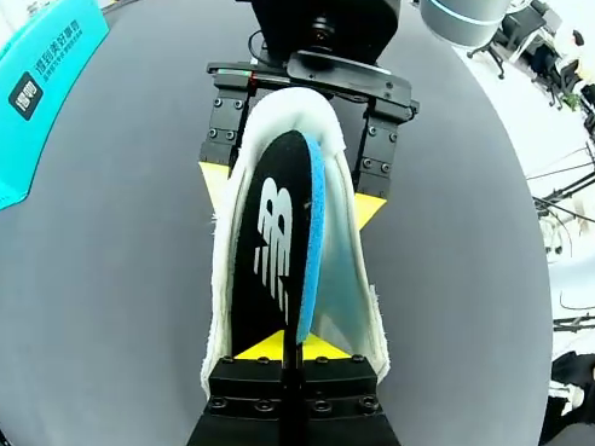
Which is nearest the camera out of the spot at pixel <380, 84> and the spot at pixel <479, 189>?
Answer: spot at pixel <380, 84>
What's the camera depth reading for the spot at pixel <450, 244> (mm)? Just the number.
Answer: 214
What's the distance to the spot at pixel <172, 415> from the camera position (mm)? Just the number.
Answer: 149
